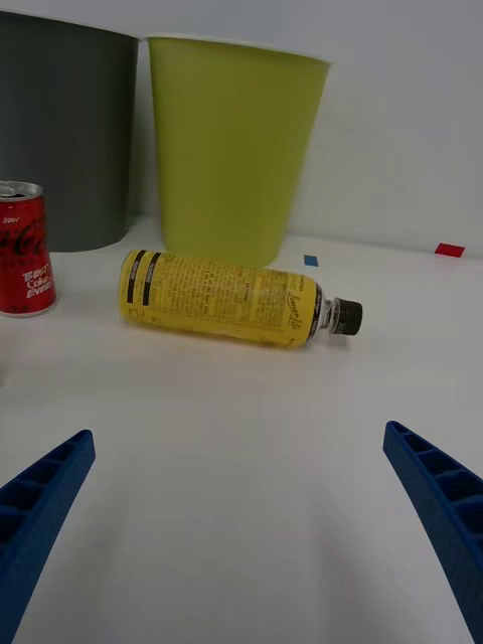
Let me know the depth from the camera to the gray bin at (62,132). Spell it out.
Three hundred ninety-seven millimetres.
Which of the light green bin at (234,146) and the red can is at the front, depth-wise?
The red can.
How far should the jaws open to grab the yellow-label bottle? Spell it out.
Sixty-three millimetres.
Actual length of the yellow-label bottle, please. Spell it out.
Two hundred five millimetres.
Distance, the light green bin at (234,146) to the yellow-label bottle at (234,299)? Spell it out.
One hundred eighty-three millimetres.
